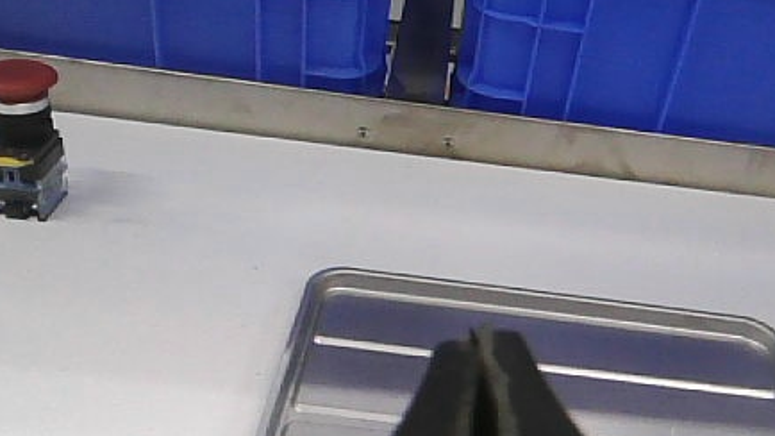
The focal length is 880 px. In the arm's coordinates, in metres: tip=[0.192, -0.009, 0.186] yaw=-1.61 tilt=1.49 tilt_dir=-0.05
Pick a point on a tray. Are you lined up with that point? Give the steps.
Tray: pixel (693, 406)
Going straight down, the gripper lands: below the picture
Offset right in the picture ~ 0.113 m
Offset up in the picture ~ 0.220 m
Picture right, in the arm's axes = (cos(yaw), sin(yaw)) = (cos(-1.61), sin(-1.61)) = (-0.039, -0.999)
Picture up, in the arm's axes = (-sin(yaw), cos(yaw)) = (0.999, -0.039)
Move = offset right * picture right + offset up * picture up = 0.113 * (-0.039, -0.999) + 0.220 * (0.999, -0.039) = (0.215, -0.121) m
Target = tip + move = (0.192, -0.009) + (0.215, -0.121) = (0.407, -0.130) m
Distance to move = sqrt(0.215**2 + (-0.121)**2) = 0.247 m
Lined up (within 0.02 m)? 0.247 >= 0.02, so no
